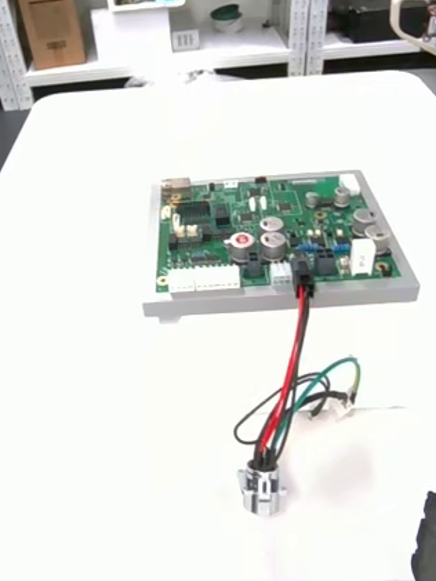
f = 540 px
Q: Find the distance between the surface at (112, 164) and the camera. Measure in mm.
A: 838
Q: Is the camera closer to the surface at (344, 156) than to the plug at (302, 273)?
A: no
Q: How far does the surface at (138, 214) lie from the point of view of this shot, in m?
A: 0.730
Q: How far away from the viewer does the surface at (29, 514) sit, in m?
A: 0.429
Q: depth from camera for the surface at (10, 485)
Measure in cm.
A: 44.8
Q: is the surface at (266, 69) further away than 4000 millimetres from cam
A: no
